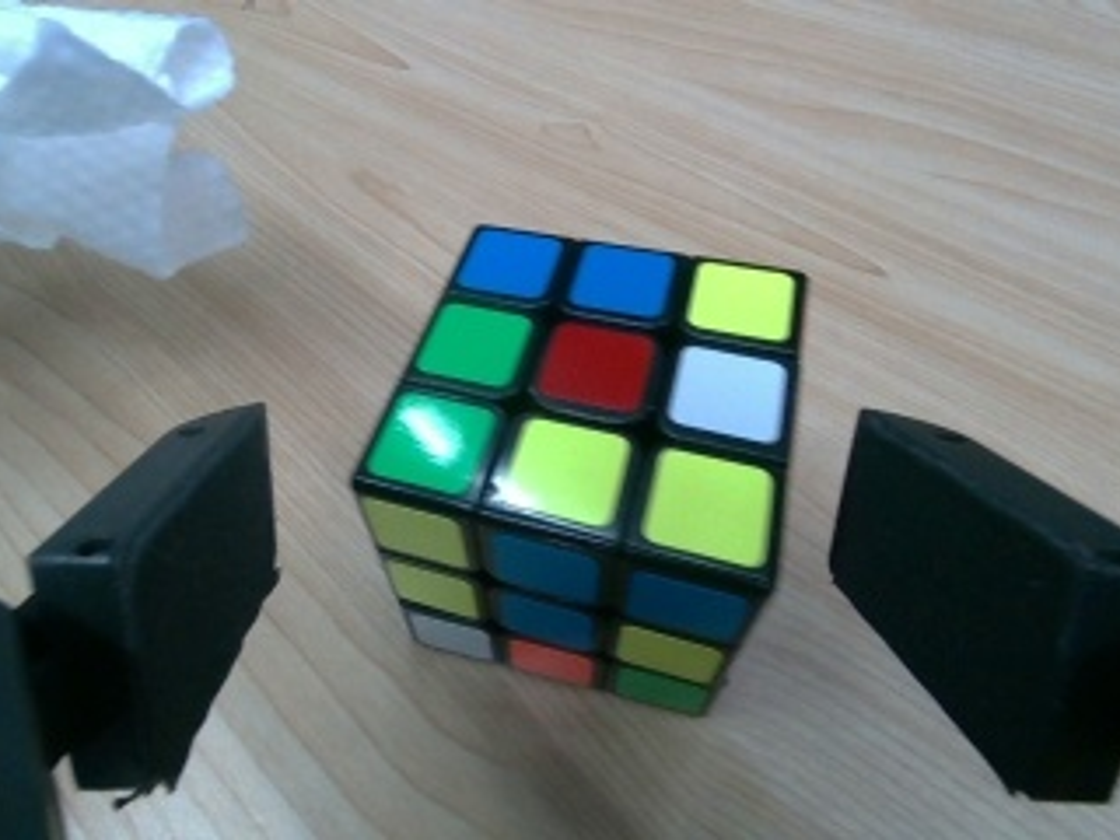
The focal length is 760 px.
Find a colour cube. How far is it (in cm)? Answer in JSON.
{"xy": [575, 467], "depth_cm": 10.1}
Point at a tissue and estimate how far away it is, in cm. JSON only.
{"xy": [22, 152], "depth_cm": 12.0}
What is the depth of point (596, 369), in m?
0.110
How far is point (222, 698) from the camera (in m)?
0.142
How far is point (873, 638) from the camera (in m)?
0.139
